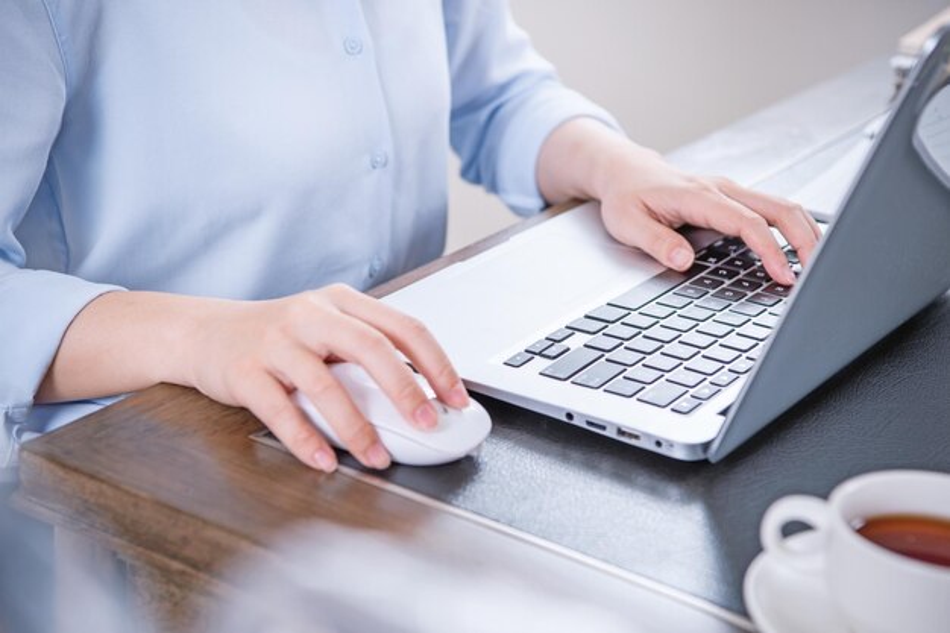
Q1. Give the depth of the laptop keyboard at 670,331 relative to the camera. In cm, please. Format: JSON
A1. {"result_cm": 112.9}

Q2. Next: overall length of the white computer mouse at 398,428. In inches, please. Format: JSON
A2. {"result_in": 4.0}

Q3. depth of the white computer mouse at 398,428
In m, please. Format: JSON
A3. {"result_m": 1.000}

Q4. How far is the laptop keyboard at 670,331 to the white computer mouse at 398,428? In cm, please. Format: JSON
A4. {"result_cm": 20.8}

